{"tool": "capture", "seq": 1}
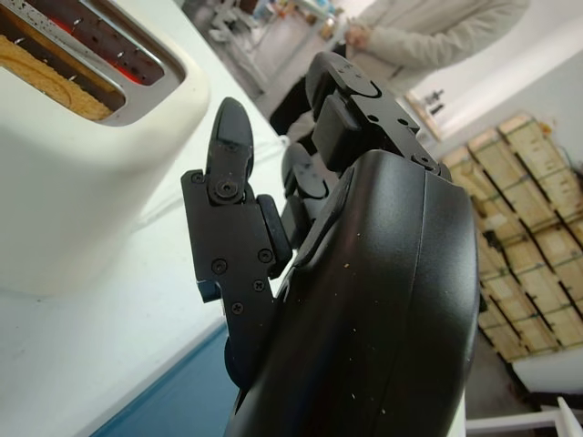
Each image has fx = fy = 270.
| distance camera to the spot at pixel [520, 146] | 235.7 cm. |
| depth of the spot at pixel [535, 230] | 239.3 cm. |
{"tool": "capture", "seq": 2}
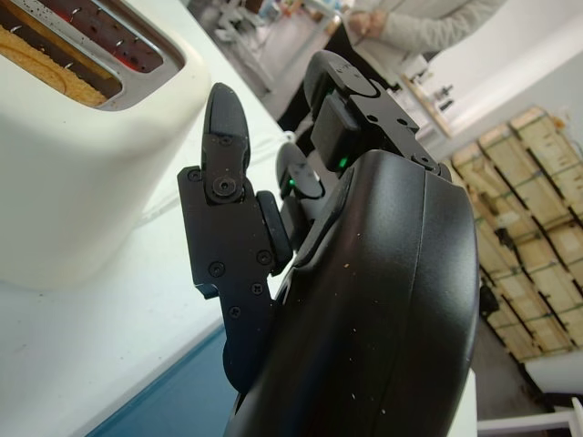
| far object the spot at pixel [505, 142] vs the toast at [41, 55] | The spot at pixel [505, 142]. |
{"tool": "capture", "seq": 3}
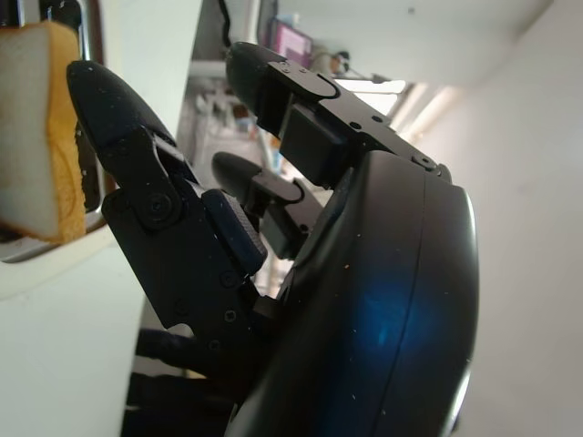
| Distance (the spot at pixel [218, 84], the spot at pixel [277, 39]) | 125.0 cm. |
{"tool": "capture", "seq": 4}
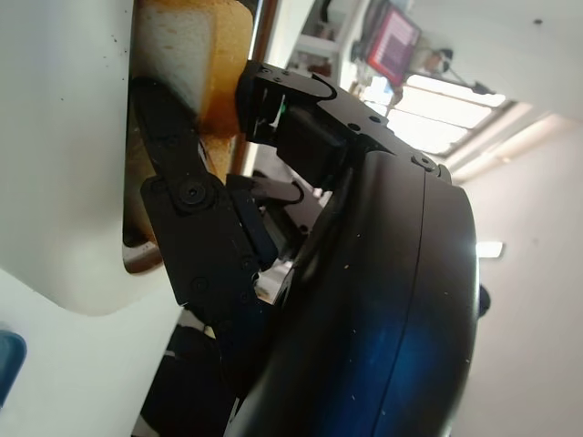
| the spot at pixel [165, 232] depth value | 7.3 cm. |
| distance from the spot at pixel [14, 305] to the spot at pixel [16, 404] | 12.6 cm. |
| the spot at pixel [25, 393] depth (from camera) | 26.1 cm. |
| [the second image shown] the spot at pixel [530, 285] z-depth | 247.2 cm. |
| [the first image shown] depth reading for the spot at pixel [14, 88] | 8.8 cm. |
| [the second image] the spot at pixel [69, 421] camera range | 16.2 cm. |
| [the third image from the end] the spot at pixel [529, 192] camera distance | 235.3 cm. |
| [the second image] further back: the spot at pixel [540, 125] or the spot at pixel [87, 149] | The spot at pixel [540, 125]. |
